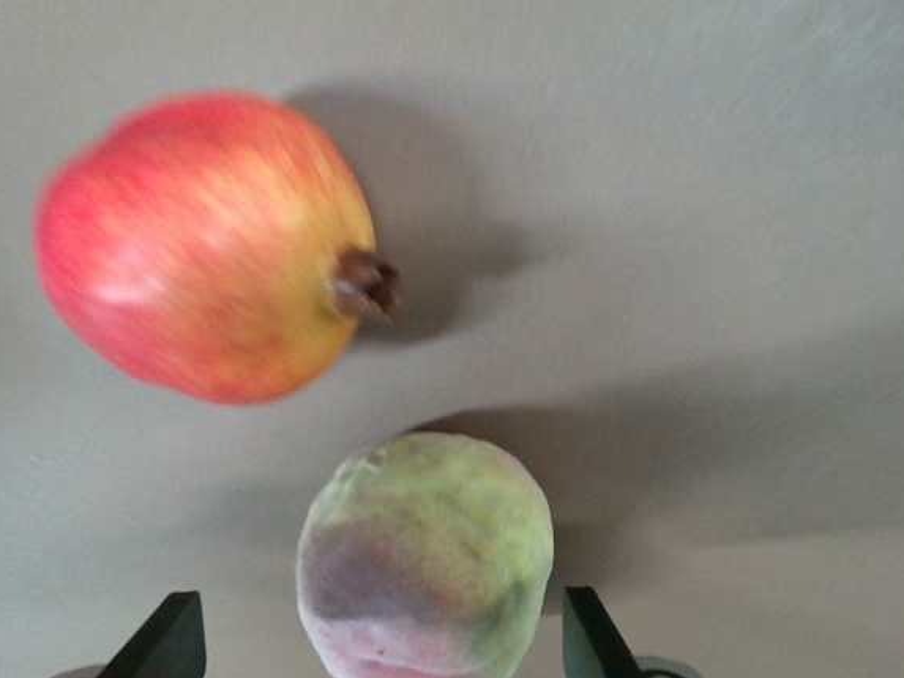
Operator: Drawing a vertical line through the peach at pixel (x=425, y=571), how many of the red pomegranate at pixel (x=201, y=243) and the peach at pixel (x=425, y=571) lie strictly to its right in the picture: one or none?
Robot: none
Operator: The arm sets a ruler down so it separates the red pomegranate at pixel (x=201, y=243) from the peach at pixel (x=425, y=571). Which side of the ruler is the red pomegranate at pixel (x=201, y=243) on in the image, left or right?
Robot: left
